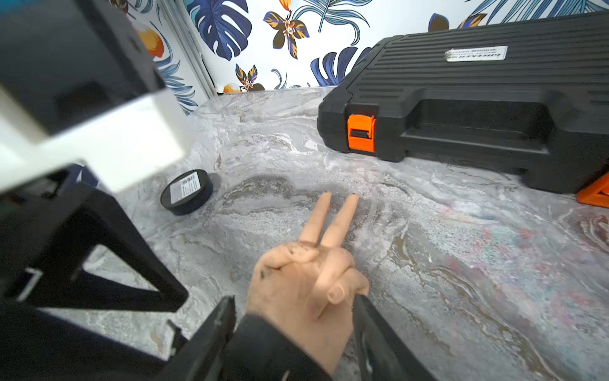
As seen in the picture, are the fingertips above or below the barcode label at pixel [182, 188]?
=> below
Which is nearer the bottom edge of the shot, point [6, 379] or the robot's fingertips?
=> point [6, 379]
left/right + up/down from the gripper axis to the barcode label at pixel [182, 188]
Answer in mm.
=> left by 188 millimetres, then down by 71 millimetres
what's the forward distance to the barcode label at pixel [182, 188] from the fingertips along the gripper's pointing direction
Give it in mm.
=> 248 millimetres
